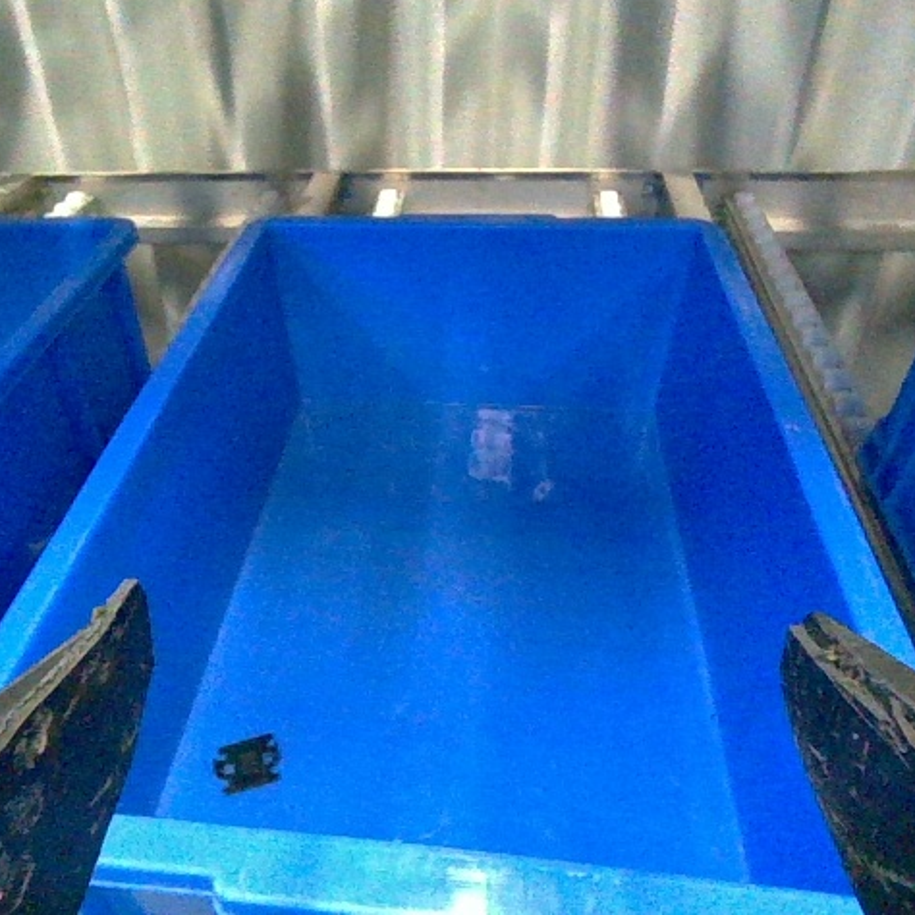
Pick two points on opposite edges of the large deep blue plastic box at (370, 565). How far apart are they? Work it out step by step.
Actual span ~ 35.9 cm
Endpoints: (40, 564), (877, 567)
Apparent span = sqrt((877 - 40)**2 + (567 - 564)**2) = 837 px
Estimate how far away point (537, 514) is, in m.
0.599
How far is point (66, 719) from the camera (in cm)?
7.9
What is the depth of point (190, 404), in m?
0.476
